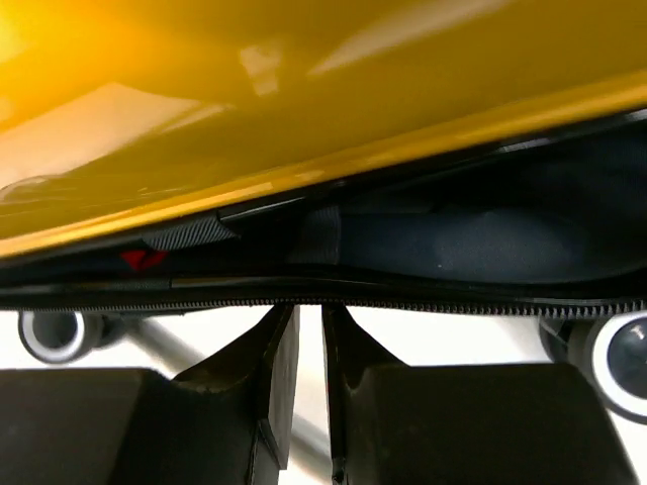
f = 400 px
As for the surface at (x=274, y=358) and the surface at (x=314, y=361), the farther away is the surface at (x=314, y=361).
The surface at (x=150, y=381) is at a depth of 35 mm.
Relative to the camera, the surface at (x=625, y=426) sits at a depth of 199 mm.
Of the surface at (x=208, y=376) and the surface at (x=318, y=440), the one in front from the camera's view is the surface at (x=208, y=376).
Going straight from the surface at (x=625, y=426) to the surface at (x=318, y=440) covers 165 mm.
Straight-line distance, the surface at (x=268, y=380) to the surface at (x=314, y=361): 173 mm.
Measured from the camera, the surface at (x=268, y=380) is 76 mm away.
